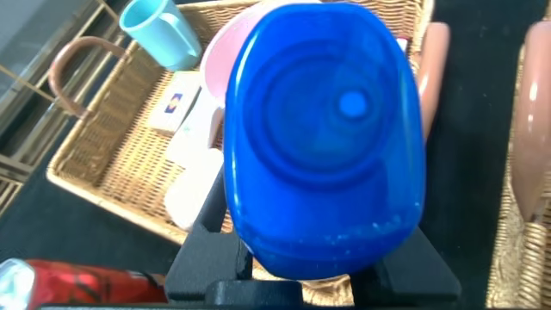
In the depth comparison of the spot at (528, 24) and the spot at (53, 16), the closer one is the spot at (528, 24).
In the depth comparison of the spot at (50, 35) and the spot at (130, 111), the closer one is the spot at (130, 111).
In the depth comparison of the spot at (165, 17) and the spot at (310, 63), the closer one is the spot at (310, 63).
Looking through the camera, the spot at (492, 277) is about 0.205m away.
